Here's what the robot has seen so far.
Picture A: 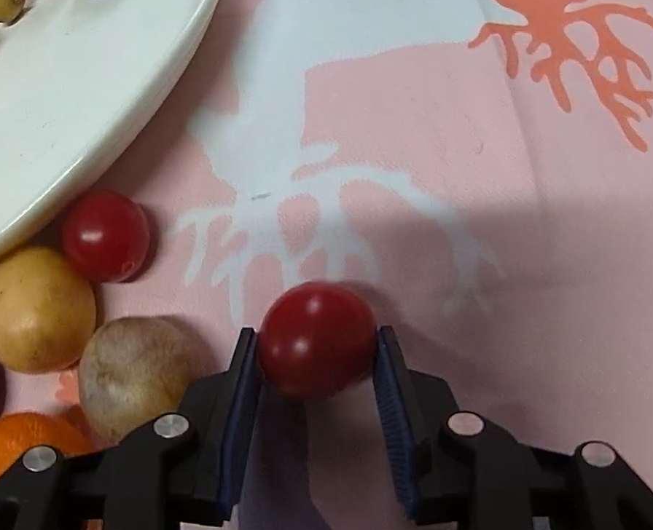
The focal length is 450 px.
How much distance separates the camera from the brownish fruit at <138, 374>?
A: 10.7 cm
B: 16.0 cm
A
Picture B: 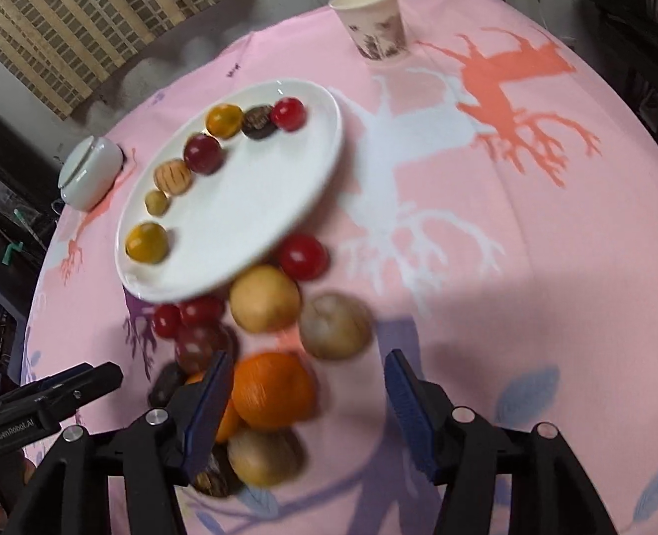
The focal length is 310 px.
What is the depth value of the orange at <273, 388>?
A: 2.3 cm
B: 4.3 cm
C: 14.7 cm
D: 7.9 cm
C
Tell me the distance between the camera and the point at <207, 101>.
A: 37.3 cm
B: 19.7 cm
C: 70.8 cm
A
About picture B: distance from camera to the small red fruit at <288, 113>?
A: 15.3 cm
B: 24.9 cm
B
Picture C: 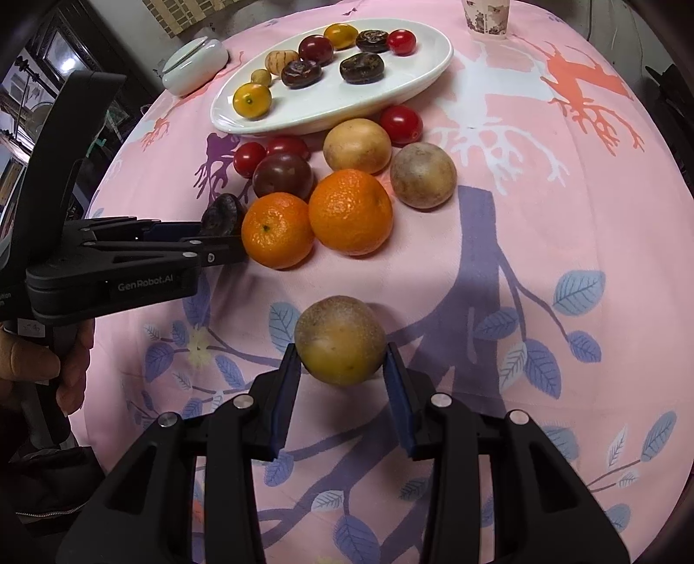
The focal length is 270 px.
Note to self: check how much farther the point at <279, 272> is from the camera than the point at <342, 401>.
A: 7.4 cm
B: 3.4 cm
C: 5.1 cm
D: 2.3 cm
B
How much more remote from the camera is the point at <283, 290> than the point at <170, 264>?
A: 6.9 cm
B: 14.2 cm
A
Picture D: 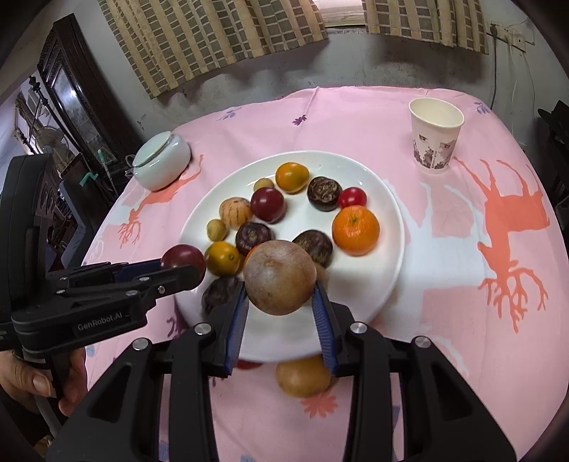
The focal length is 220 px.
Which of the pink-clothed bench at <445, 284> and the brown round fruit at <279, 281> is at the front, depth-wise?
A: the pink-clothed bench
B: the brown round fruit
B
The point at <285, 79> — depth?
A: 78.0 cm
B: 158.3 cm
A
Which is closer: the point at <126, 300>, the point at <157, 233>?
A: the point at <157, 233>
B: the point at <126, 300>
B
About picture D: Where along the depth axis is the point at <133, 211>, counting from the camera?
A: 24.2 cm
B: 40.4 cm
B
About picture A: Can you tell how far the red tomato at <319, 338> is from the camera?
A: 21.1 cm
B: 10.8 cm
B
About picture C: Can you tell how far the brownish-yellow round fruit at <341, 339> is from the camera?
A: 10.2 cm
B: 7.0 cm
A
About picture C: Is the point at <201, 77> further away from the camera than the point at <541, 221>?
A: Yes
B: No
A
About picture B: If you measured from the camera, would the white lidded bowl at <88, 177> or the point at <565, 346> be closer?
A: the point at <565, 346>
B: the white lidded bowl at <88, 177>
A
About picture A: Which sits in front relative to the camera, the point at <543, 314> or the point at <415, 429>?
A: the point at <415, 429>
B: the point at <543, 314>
A
